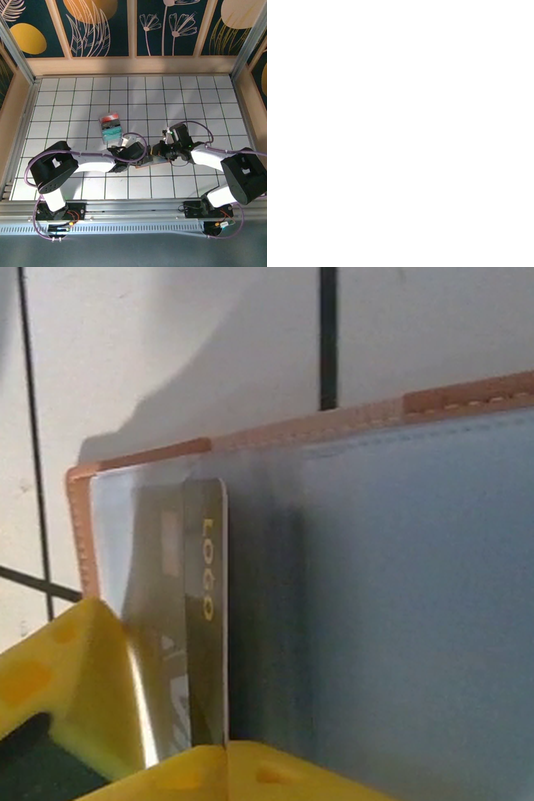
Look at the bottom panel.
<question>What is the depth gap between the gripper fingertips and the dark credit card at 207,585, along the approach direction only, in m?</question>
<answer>0.028 metres</answer>
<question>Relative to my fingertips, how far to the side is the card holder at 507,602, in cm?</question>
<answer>right by 3.9 centimetres</answer>
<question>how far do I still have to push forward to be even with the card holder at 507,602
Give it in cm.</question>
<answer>0.8 centimetres</answer>
